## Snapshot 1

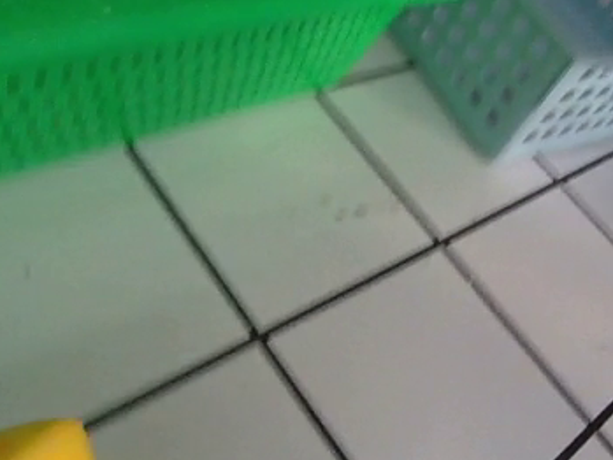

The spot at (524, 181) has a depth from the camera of 354 millimeters.
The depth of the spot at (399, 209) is 313 millimeters.
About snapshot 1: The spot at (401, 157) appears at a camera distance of 334 millimeters.
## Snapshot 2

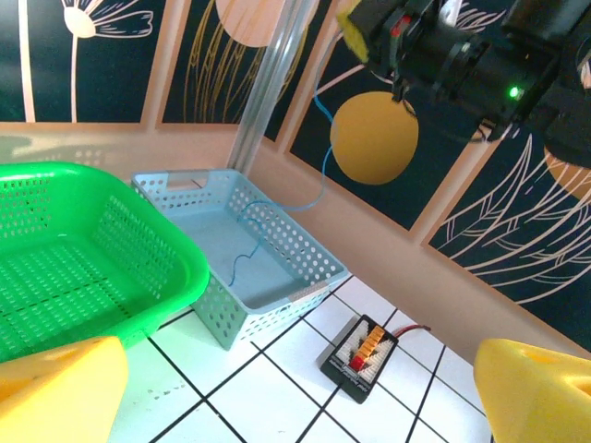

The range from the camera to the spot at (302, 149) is 789 millimeters.
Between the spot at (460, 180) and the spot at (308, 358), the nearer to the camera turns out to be the spot at (308, 358).
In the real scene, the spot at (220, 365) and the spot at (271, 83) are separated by 577 millimeters, point to point.
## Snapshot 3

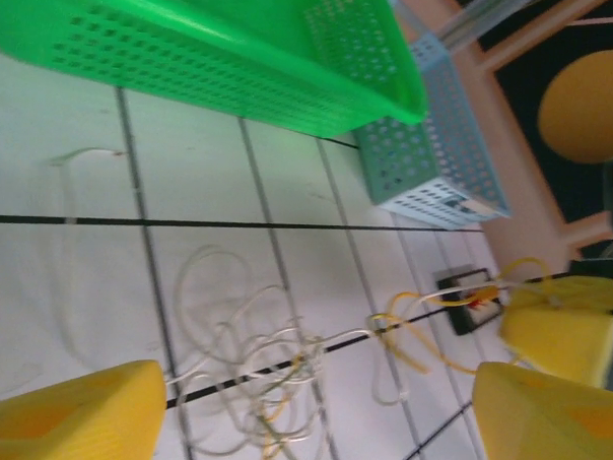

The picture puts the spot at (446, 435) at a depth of 367 millimeters.
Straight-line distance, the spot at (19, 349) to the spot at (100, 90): 156 millimeters.
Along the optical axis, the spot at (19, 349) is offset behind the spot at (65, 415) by 98 millimeters.
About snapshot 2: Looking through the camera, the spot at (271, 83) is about 770 millimeters away.
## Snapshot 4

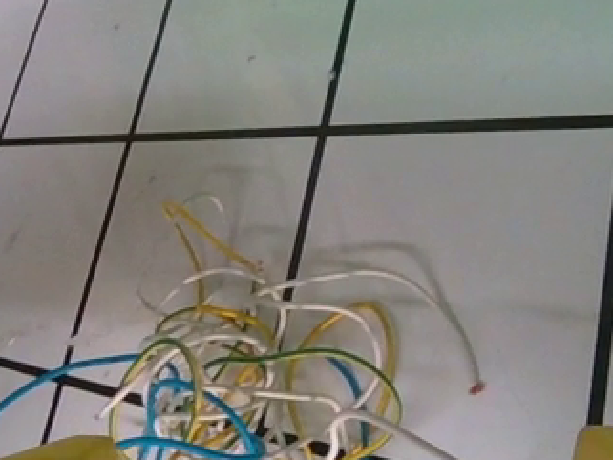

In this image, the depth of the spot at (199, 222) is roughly 277 millimeters.
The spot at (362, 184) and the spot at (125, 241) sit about 108 millimeters from each other.
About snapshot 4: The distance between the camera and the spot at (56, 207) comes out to 332 millimeters.
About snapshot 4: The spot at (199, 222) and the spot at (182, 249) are 12 millimeters apart.
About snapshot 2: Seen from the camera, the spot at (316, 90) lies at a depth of 743 millimeters.
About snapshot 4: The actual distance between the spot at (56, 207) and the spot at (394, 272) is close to 174 millimeters.
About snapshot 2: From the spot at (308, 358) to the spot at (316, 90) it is 519 millimeters.
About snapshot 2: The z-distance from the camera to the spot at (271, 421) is 393 millimeters.
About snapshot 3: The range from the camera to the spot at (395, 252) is 430 millimeters.
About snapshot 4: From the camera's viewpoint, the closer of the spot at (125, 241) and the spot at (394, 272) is the spot at (394, 272).
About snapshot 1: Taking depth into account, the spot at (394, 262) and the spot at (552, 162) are 136 millimeters apart.
